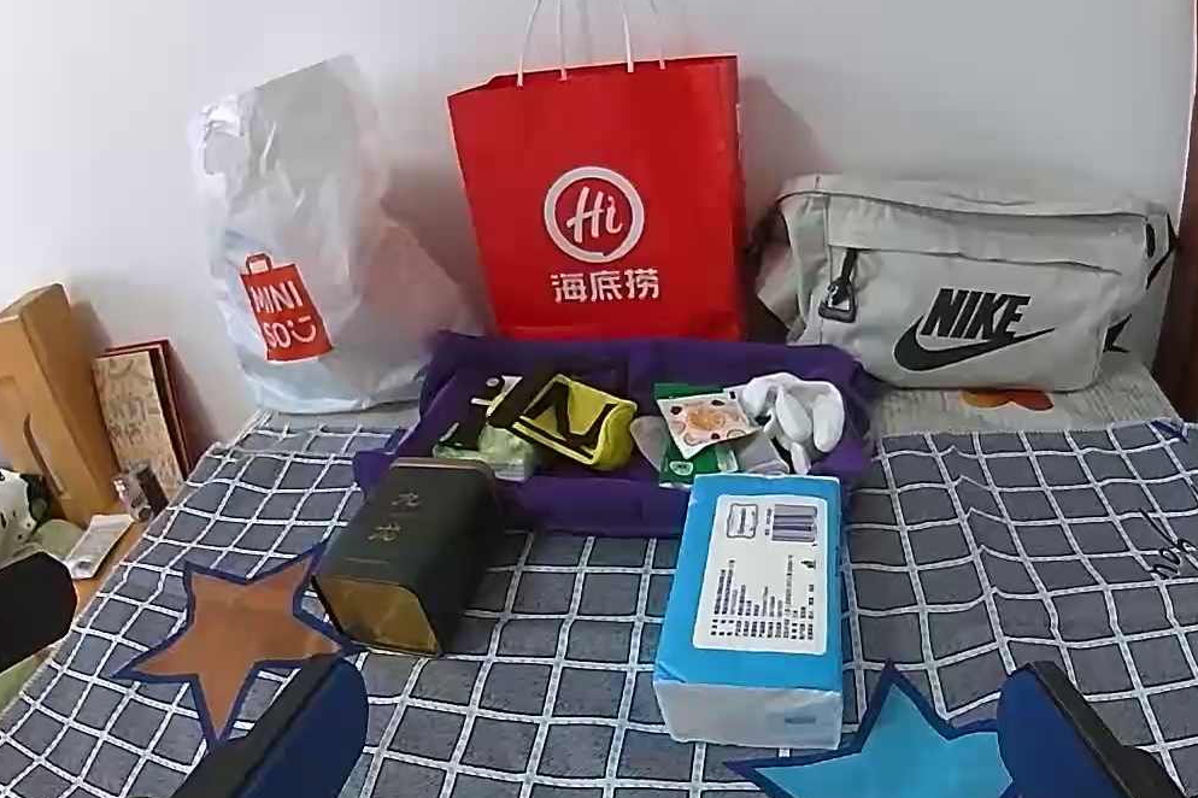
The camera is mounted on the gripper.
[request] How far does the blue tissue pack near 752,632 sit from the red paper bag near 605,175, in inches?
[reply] My estimate is 15.6 inches.
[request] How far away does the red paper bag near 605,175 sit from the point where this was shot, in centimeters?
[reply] Maybe 57.8 centimeters.
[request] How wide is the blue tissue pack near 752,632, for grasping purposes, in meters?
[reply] 0.088 meters wide.
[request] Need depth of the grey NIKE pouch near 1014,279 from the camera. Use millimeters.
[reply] Maybe 572 millimeters.
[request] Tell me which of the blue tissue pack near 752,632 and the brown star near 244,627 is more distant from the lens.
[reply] Looks like the brown star.
